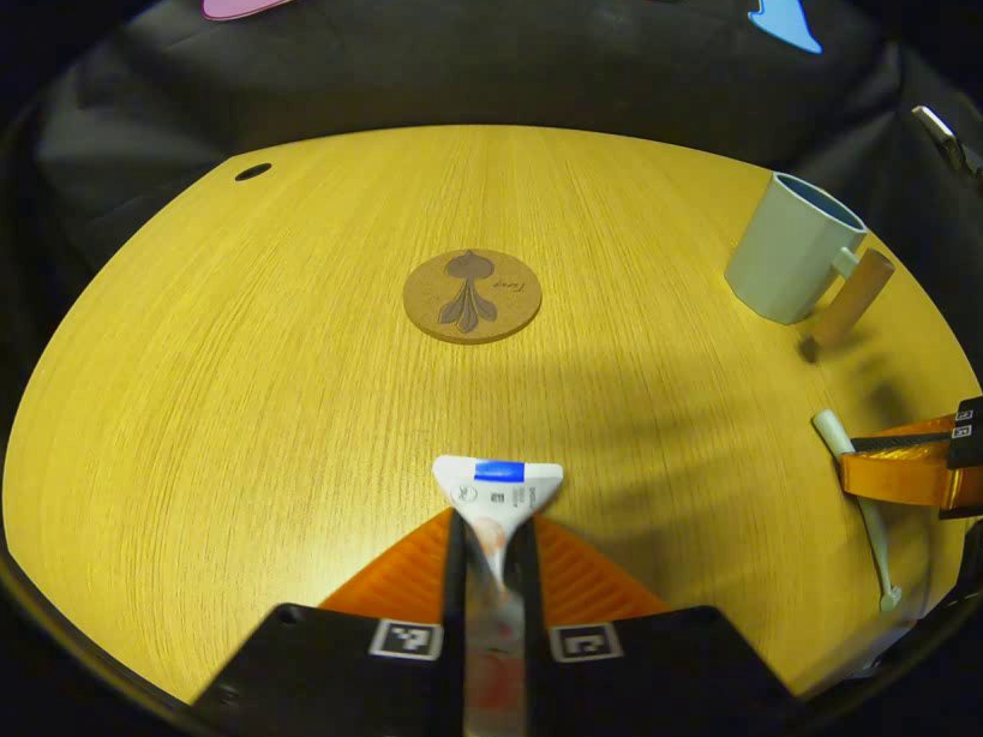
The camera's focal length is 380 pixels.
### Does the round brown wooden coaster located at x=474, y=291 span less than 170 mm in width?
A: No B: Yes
B

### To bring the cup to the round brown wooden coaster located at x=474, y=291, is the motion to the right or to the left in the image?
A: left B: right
A

